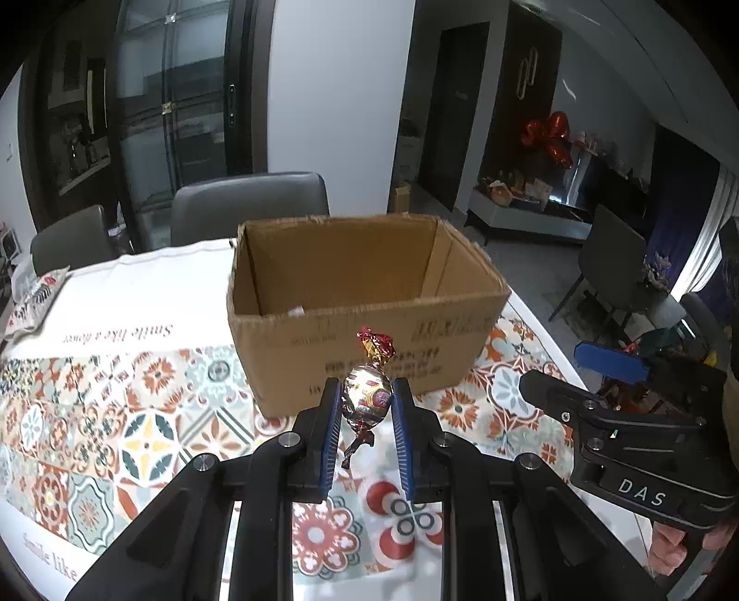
I'd like to know the distance between the surface at (425, 101) and the surface at (231, 290). Answer: 3.595 m
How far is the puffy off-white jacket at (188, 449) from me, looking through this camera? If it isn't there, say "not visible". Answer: not visible
Point to the wrapped candy, then give the depth in m. If it isn't there, say "not visible". Answer: (366, 401), 0.110 m
Give me the depth of the open cardboard box at (360, 295). If it isn't there, say "not visible". Answer: 0.374 m
Could you check if the grey chair at (250, 208) is closer to the camera than 0.8 m? True or false? If it isn't there, say "not visible". Answer: True
